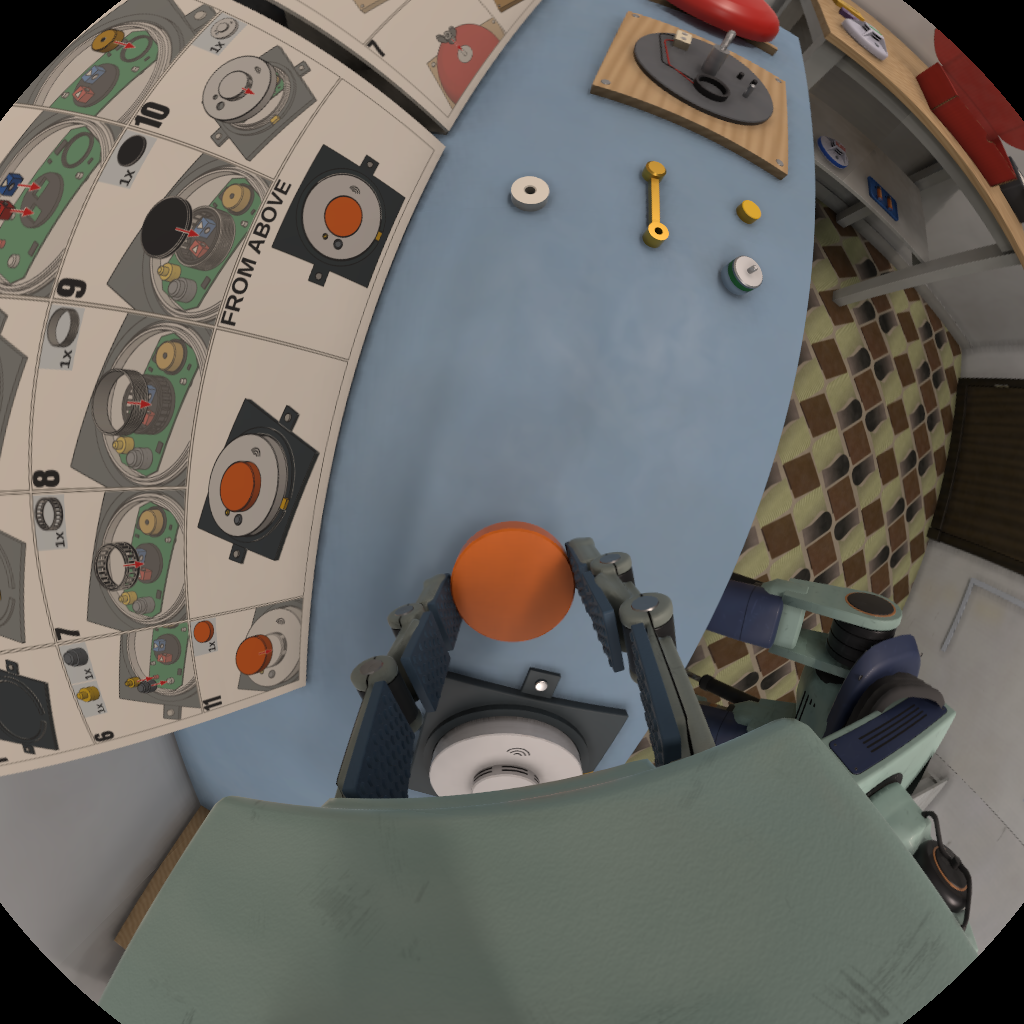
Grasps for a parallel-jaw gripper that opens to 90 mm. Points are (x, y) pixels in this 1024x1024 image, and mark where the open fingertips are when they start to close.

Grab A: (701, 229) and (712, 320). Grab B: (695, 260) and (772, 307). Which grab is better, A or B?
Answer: B

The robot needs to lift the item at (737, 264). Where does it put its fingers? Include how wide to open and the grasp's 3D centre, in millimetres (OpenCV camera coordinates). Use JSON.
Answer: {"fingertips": [[718, 250], [755, 306]], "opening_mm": 46, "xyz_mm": [153, -159, 198]}

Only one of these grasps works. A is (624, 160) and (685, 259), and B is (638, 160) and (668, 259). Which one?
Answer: B

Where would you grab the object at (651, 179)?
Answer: [[632, 201], [672, 211]]

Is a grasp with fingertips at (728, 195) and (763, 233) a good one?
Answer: Yes

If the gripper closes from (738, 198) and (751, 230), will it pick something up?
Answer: Yes

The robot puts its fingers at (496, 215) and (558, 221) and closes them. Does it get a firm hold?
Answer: No

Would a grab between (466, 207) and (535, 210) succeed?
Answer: No

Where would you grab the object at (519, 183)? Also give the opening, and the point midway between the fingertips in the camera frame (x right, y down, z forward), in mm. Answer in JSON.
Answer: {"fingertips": [[495, 194], [564, 199]], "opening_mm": 45, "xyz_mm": [12, -204, 193]}

